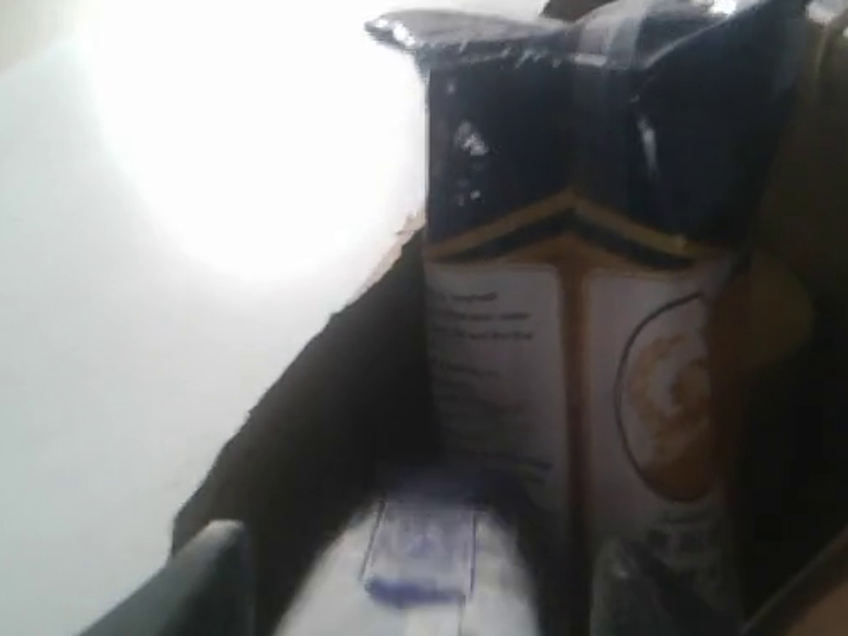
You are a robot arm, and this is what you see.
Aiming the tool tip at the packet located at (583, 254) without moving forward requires 32 mm right and 36 mm up.
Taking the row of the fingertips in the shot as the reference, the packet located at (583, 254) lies above it.
